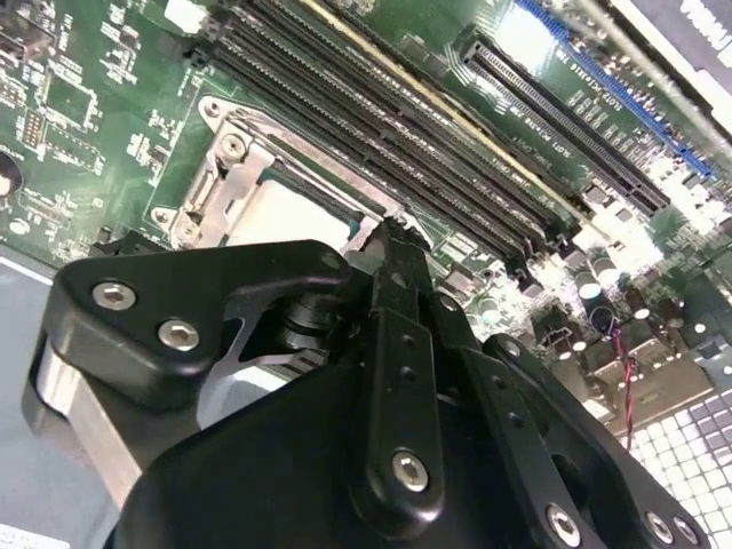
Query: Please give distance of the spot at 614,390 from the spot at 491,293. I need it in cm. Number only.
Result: 7.4
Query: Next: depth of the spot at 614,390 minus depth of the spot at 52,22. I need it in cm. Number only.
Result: 6.0
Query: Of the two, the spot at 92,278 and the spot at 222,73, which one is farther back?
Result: spot at 222,73
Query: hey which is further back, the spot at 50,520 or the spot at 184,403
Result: spot at 50,520
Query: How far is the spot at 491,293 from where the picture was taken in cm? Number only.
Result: 19.9
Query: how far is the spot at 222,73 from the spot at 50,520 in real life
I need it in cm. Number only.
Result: 16.7
